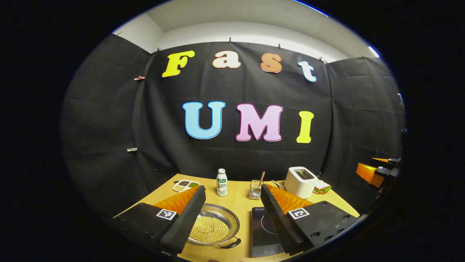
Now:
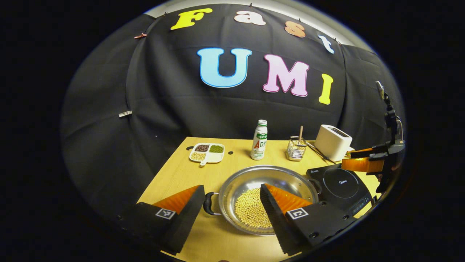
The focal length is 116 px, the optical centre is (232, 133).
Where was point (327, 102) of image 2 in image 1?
[307, 140]
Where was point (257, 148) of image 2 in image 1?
[218, 188]
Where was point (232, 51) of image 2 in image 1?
[209, 104]
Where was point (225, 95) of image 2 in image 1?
[205, 144]
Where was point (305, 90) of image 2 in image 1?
[279, 134]
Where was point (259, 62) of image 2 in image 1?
[232, 113]
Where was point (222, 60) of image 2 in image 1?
[201, 114]
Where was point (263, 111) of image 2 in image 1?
[237, 157]
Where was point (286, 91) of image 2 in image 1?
[258, 139]
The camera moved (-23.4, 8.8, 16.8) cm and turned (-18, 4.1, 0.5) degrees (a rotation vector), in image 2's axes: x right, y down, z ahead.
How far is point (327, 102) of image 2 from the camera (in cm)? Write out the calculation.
Match in image 1: (307, 140)
Lens distortion: too large to triangulate
Depth by eye ≈ 71.1 cm
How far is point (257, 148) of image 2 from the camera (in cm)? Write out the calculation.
Match in image 1: (218, 188)
Lens distortion: too large to triangulate
Depth by eye ≈ 50.3 cm
